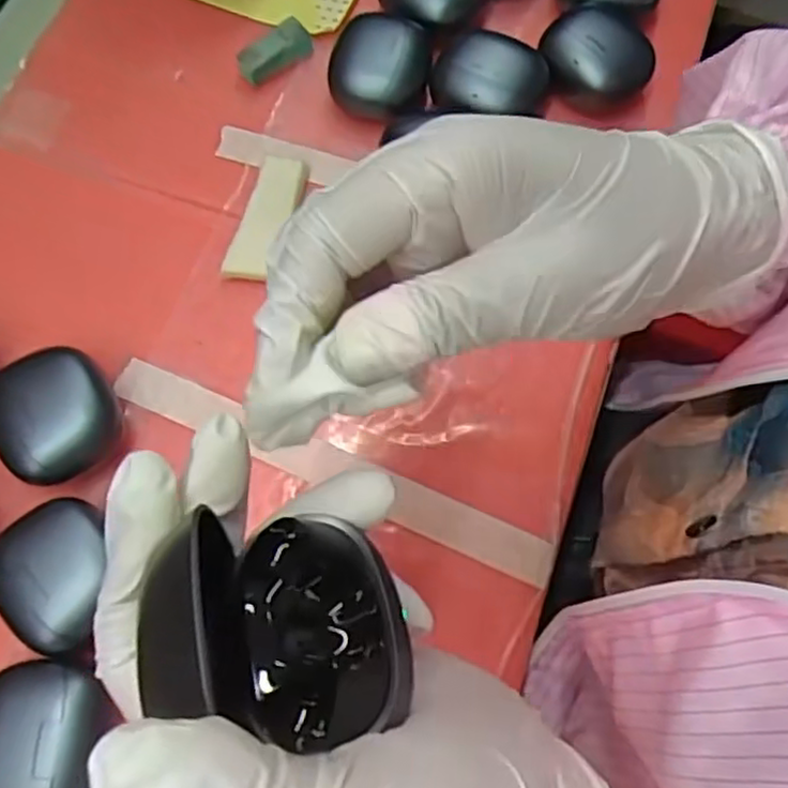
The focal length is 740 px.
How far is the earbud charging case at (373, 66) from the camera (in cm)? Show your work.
Endpoints: (379, 12), (379, 120)
Physical span ≈ 5.6 cm
Apparent span = 120 - 12 = 108 px
Distance = focal length × physical span / apparent span = 740 × 5.6 / 108 = 38.4 cm
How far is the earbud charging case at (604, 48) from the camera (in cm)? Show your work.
Endpoints: (538, 48), (653, 48)
Physical span ≈ 6.0 cm
Apparent span = 653 - 538 = 115 px
Distance = focal length × physical span / apparent span = 740 × 6.0 / 115 = 38.6 cm
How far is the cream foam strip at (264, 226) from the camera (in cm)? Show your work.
Endpoints: (290, 158), (242, 278)
Physical span ≈ 6.3 cm
Apparent span = √((290 - 242)² + (278 - 158)²) = 129 px
Distance = focal length × physical span / apparent span = 740 × 6.3 / 129 = 36.1 cm
